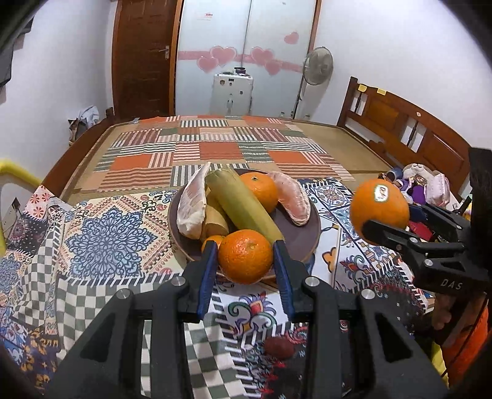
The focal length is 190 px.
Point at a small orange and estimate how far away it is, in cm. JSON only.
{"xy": [245, 252], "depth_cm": 10.7}
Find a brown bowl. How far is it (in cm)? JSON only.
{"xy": [301, 238], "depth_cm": 22.2}
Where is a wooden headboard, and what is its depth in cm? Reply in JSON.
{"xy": [381, 112], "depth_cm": 106.0}
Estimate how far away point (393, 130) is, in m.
0.998
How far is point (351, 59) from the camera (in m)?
1.191
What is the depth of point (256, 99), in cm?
195.8
